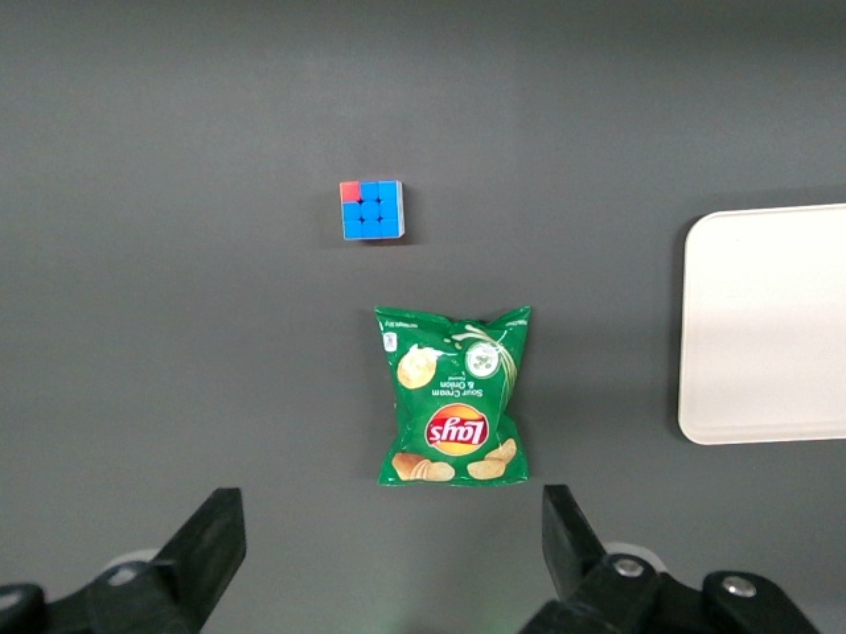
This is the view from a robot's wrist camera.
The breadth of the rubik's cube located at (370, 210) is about 5.7 centimeters.
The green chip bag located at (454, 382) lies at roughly 52.8 centimeters from the camera.
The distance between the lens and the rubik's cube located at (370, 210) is 49.2 centimeters.
